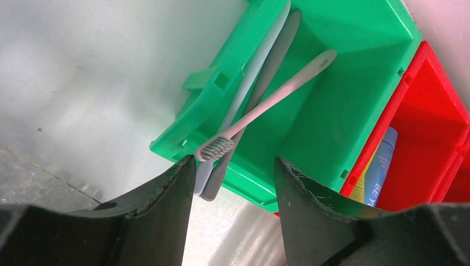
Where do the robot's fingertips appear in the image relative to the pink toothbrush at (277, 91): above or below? In the image, the robot's fingertips are below the pink toothbrush at (277, 91).
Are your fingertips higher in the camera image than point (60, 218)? Yes.
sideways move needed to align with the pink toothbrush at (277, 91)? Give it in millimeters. It's 33 mm to the right.
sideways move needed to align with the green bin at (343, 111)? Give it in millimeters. It's 89 mm to the right.
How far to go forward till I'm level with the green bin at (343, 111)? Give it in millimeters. Around 58 mm to go.
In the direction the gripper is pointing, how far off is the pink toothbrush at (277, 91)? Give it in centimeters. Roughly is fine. 6 cm.
